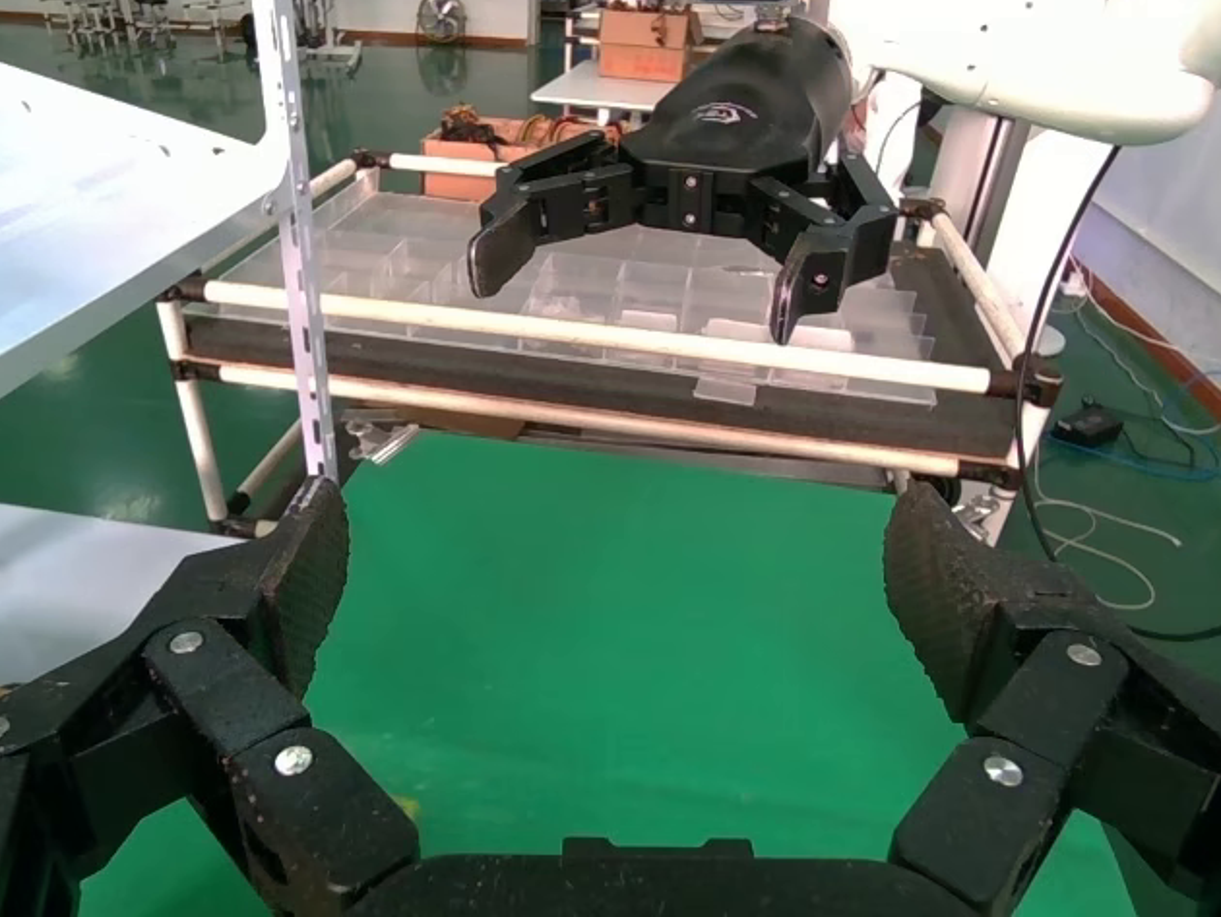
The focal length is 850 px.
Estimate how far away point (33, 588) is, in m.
0.83
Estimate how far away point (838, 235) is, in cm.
26.4
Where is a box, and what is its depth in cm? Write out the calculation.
Pixel: (650, 39)
Edges: (601, 45), (692, 47)
Apparent size = sqrt((692 - 601)**2 + (47 - 45)**2) = 91 px
Real size ~ 45.5 cm
Depth = focal length * real size / apparent size = 850 * 45.5 / 91 = 425.0 cm
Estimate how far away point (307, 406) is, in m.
0.79
